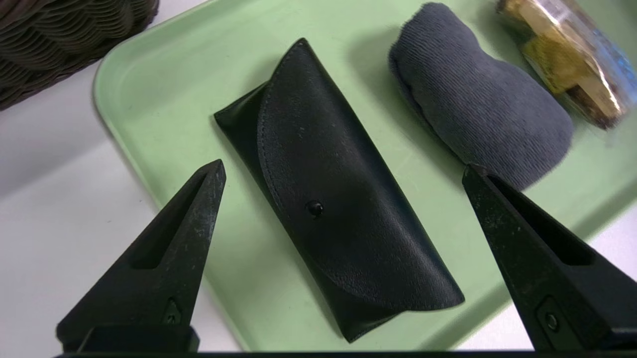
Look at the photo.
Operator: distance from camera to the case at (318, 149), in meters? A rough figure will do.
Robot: The camera is 0.18m from the case at (318, 149).
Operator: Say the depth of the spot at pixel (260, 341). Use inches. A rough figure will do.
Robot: That's 8in.
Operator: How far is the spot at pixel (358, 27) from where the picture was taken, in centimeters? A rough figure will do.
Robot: That's 23cm.
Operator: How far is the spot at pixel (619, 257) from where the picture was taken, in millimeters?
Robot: Close to 229mm.
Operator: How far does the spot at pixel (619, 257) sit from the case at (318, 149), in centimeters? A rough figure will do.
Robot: Around 23cm.
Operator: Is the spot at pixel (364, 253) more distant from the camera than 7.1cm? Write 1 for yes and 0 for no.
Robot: 1
